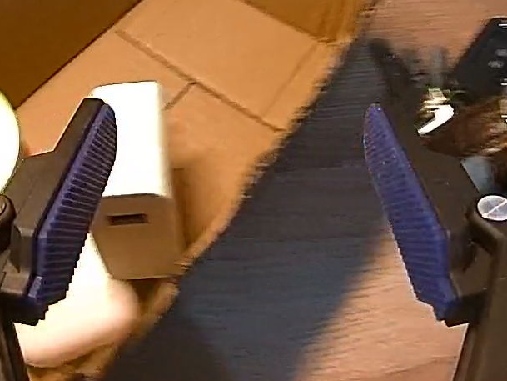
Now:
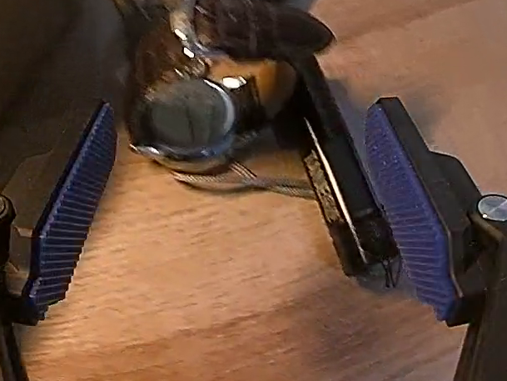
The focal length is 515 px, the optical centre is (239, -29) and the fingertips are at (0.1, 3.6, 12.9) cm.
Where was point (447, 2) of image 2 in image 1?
out of view
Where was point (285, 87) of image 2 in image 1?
out of view
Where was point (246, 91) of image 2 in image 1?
[500, 159]
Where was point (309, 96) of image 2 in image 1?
out of view
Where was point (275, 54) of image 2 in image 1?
out of view
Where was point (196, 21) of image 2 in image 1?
out of view
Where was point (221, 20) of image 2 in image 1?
out of view
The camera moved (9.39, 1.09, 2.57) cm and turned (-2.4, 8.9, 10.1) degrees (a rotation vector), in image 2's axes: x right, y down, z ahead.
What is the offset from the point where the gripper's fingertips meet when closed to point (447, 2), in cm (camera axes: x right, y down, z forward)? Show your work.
Match in image 1: out of view, so can't triangulate
Depth by eye ~ 24.1 cm
Right of the camera ~ 10.3 cm
Down from the camera ~ 1.5 cm
From the fingertips = (right, down, depth) - fingertips = (10.3, 1.5, 24.1) - (0.1, 3.6, 12.9) = (10.2, -2.1, 11.2) cm
Between the fingers? no
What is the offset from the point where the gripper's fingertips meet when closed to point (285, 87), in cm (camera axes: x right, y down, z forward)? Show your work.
Match in image 1: out of view, so can't triangulate
Depth by eye ~ 17.4 cm
Right of the camera = (x - centre x) * depth / focal length = (285 - 239) * 17.4 / 515 = 1.6 cm
Down from the camera = (y - centre y) * depth / focal length = (87 - (-29)) * 17.4 / 515 = 3.9 cm
From the fingertips = (right, down, depth) - fingertips = (1.6, 3.9, 17.4) - (0.1, 3.6, 12.9) = (1.5, 0.3, 4.5) cm
Between the fingers? no
